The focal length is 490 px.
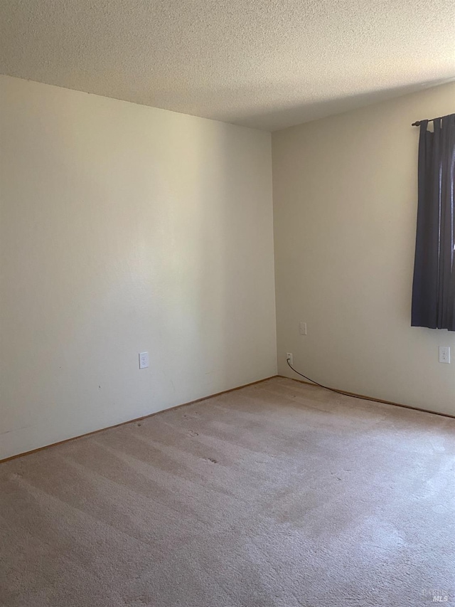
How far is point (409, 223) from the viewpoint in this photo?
3588 mm

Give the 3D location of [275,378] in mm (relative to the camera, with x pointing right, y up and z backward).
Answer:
(447, -702, -4570)

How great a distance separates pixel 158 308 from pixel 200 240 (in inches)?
26.5

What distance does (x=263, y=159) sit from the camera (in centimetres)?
444

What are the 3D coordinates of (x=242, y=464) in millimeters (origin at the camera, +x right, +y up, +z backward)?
(88, -922, -2814)

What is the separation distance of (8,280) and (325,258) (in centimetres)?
247

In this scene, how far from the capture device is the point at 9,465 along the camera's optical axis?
2.87 metres

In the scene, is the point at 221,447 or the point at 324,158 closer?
the point at 221,447

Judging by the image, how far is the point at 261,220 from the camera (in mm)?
4445

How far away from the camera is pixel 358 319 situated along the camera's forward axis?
13.0ft

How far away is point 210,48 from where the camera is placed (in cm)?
257

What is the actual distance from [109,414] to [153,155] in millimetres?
1898

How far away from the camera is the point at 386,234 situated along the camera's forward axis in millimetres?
3730

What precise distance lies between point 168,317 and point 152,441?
3.25 feet

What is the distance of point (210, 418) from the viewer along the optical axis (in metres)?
3.59

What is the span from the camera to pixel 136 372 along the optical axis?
361 cm

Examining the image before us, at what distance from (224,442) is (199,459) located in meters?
0.28

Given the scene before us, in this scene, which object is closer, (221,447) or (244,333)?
(221,447)

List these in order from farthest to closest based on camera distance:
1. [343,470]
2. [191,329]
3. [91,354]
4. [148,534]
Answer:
[191,329] → [91,354] → [343,470] → [148,534]

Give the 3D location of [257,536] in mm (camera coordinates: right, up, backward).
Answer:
(129, -994, -2092)

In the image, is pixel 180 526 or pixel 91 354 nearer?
pixel 180 526

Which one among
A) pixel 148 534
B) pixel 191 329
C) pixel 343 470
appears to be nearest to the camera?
pixel 148 534

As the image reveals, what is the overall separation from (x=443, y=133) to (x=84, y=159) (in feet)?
7.90
